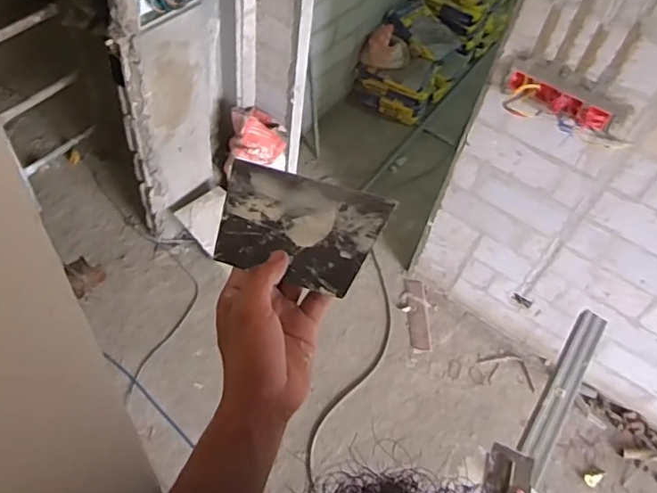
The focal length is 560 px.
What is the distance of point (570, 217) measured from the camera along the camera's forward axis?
8.796ft

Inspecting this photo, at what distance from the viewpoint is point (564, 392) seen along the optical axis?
74.29 inches

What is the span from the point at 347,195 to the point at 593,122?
2.09m

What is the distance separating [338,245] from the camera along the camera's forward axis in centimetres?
47.5

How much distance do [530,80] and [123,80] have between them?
1781mm

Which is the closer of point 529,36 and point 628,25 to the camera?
point 628,25

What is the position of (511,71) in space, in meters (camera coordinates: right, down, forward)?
(0.754, -0.725, 2.295)

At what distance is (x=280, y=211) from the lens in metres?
0.49

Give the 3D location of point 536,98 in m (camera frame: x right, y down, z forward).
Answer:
(0.844, -0.605, 2.273)

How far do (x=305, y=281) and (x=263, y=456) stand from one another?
13.6cm

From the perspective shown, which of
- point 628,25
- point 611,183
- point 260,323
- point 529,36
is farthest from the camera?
point 611,183

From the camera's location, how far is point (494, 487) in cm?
167.0

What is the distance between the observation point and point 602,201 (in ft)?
8.26

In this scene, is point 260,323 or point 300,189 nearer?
point 260,323

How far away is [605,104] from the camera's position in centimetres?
217.7

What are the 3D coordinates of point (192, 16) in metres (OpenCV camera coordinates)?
(-0.647, -1.093, 2.555)

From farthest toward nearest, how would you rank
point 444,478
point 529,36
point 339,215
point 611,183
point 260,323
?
1. point 611,183
2. point 529,36
3. point 444,478
4. point 339,215
5. point 260,323

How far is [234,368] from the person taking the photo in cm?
42.7

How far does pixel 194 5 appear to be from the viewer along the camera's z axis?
2.51 metres

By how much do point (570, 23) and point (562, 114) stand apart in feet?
1.24

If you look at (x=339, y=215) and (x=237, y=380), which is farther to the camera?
(x=339, y=215)

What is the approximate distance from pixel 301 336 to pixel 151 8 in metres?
2.30

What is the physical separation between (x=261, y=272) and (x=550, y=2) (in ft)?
6.58
